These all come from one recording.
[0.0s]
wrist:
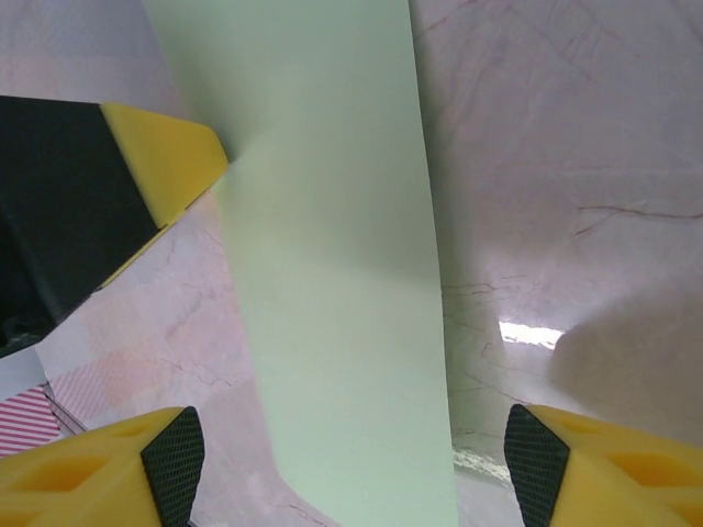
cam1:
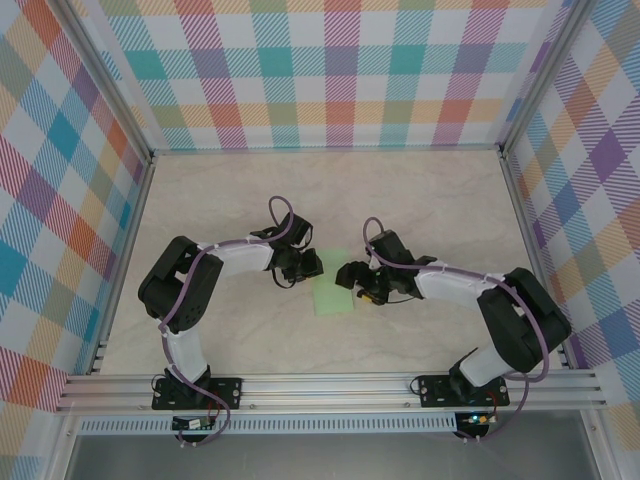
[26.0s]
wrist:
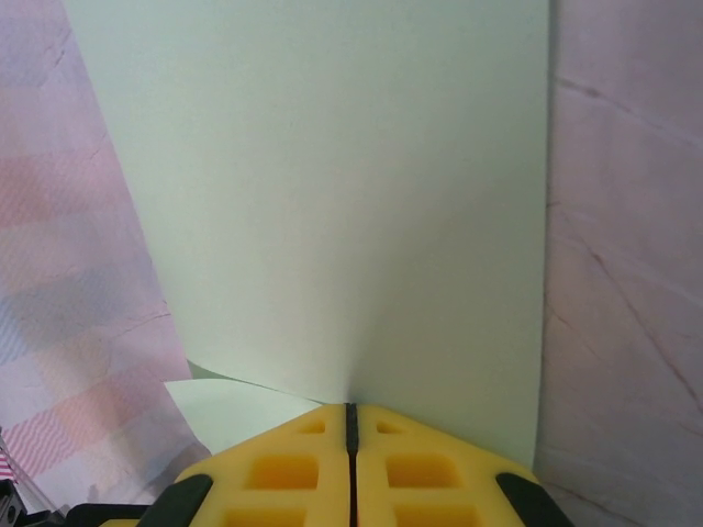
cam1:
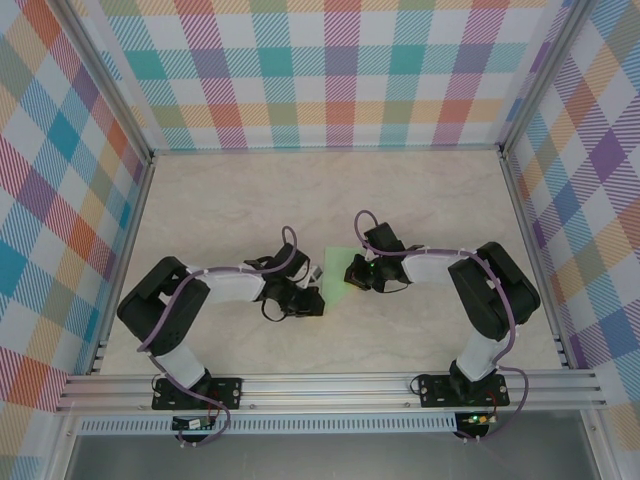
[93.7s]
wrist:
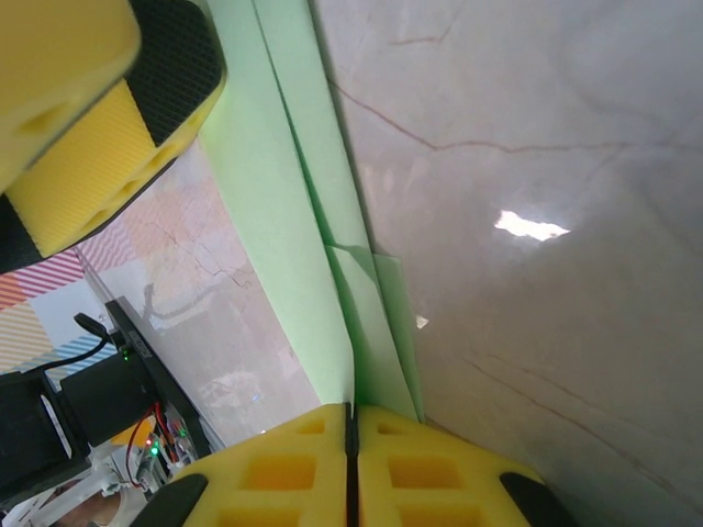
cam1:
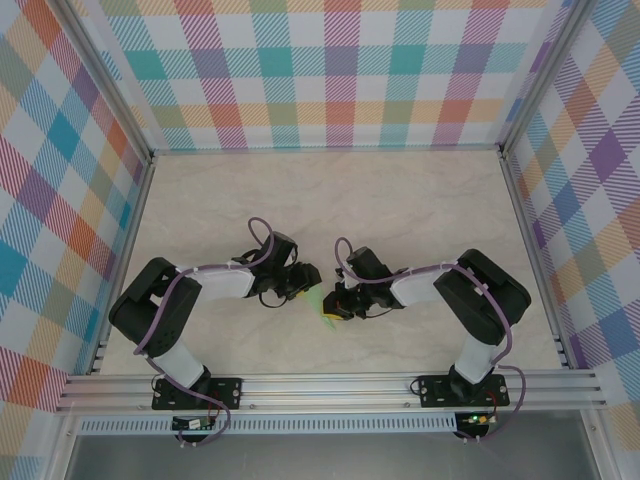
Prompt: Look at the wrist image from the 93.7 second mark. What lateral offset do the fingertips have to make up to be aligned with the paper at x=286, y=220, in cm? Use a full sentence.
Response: The sideways correction needed to align the end effector with the paper at x=286, y=220 is 1.4 cm left.

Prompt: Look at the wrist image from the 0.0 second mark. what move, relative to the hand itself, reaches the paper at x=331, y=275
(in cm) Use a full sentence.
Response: Using the gripper's own axes, the move from the fingertips to the paper at x=331, y=275 is 0.7 cm left, 0.9 cm up and 5.4 cm forward.

